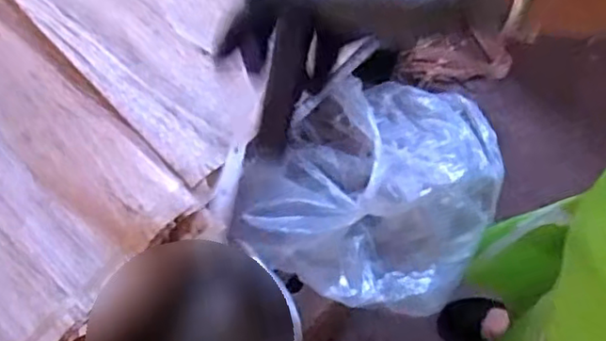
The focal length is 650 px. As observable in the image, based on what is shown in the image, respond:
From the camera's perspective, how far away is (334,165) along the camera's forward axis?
616 mm

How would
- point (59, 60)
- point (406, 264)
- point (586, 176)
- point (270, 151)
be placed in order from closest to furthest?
1. point (270, 151)
2. point (59, 60)
3. point (406, 264)
4. point (586, 176)

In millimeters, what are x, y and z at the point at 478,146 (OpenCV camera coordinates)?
(180, -25, 667)

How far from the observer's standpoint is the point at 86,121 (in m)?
0.516

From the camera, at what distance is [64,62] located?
0.539 meters

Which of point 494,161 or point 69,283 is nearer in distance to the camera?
point 69,283

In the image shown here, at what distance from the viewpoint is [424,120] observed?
2.192 ft

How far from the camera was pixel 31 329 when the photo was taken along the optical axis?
468mm

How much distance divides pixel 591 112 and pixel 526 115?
0.422 feet

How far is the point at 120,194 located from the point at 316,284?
201mm

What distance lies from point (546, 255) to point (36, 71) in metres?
0.449

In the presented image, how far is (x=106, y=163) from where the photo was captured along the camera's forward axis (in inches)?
19.87

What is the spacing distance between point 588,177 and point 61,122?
1.150 m

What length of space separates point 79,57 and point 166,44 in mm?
72

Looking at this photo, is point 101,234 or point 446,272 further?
point 446,272

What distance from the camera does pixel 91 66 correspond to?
0.538 m

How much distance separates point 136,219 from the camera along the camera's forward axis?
485 mm

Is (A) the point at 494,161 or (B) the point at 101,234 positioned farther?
(A) the point at 494,161

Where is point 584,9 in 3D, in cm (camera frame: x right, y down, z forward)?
(16.1, -9.2, 37.2)

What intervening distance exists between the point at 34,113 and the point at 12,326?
167 millimetres

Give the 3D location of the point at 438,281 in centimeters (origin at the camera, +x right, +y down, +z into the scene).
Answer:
(13.3, 10.9, 64.1)

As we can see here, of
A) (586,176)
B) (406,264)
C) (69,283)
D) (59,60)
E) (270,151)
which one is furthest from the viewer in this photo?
(586,176)

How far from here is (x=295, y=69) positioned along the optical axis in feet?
1.314
